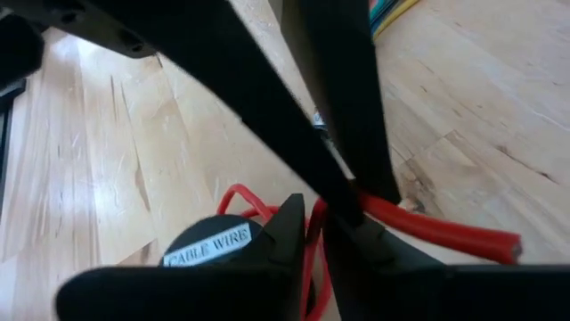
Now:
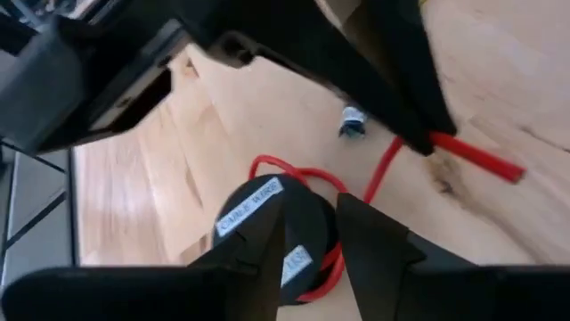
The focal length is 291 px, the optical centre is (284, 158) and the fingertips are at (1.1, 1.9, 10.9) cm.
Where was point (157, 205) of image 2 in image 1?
[97, 205]
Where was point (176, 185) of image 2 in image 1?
[123, 183]
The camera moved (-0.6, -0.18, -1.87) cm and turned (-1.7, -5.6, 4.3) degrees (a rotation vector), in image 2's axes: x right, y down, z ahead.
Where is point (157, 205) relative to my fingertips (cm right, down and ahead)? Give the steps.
Match in image 1: (97, 205)
Lens distortion: small
Corrected for the turn = (97, 205) rotated by (1.7, 5.6, -4.3) degrees = (139, 206)
Shift in x = 139 - 157 = -18 px
Pixels from centre = 139 - 284 = -145 px
Depth = (focal length · move right - pixels from centre · move ahead) / shift = (291 · (-0.6) - (-145) · (-1.87)) / (-18) = (-174.6 - 271.15) / (-18) = -445.75 / (-18) = 24.8 cm
Right of the camera = (x - centre x) · depth / focal length = (157 - 284) · 24.8 / 291 = -10.8 cm
Down from the camera = (y - centre y) · depth / focal length = (205 - 158) · 24.8 / 291 = 4.0 cm
Offset = (right, down, depth) - fingertips = (-10.8, 4.0, 24.8) - (1.1, 1.9, 10.9) = (-11.9, 2.1, 13.9) cm
If I closed now, would that point be between the fingertips? no
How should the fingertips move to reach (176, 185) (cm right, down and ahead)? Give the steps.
Match in image 1: (123, 183)
Lens distortion: small, but the shift is too small to rely on once the turn is undone
Depth ≈ 24.1 cm
Right of the camera = (x - centre x) · depth / focal length = (176 - 284) · 24.1 / 291 = -8.9 cm
Down from the camera = (y - centre y) · depth / focal length = (185 - 158) · 24.1 / 291 = 2.2 cm
Offset = (right, down, depth) - fingertips = (-8.9, 2.2, 24.1) - (1.1, 1.9, 10.9) = (-10.0, 0.3, 13.2) cm
If I closed now, would that point be between the fingertips? no
